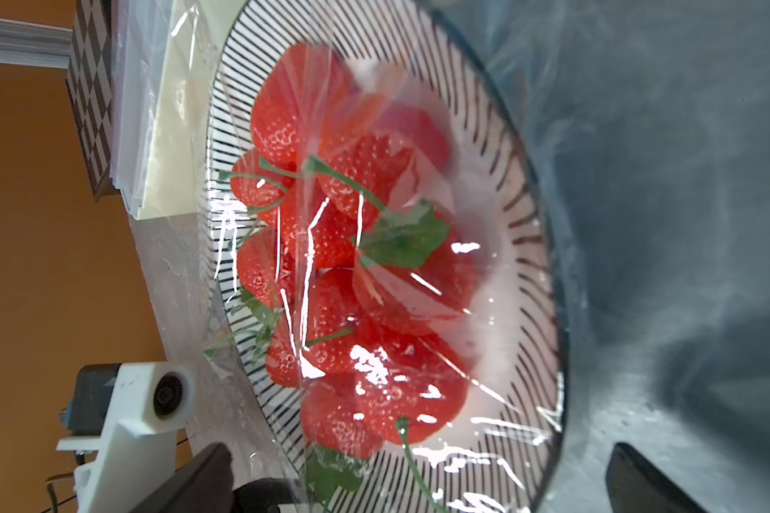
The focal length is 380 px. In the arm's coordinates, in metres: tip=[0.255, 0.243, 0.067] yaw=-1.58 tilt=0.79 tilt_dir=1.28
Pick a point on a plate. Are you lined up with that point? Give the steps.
Plate: pixel (336, 2)
Spot straight below the gripper: (473, 419)
Error right in the image ~ -0.053 m
Error up in the image ~ 0.111 m
Image right, in the arm's axes = (cos(yaw), sin(yaw)) = (cos(-1.58), sin(-1.58)) = (-0.009, -1.000)
Image up, in the arm's axes = (-sin(yaw), cos(yaw)) = (1.000, -0.009)
Move = error right * image right + error up * image up = -0.053 * (-0.009, -1.000) + 0.111 * (1.000, -0.009) = (0.111, 0.052) m
Goal = tip + move = (0.255, 0.243) + (0.111, 0.052) = (0.366, 0.295) m
Distance to move = sqrt(0.111**2 + 0.052**2) = 0.123 m
Lined up (within 0.02 m)? 0.123 >= 0.02, so no
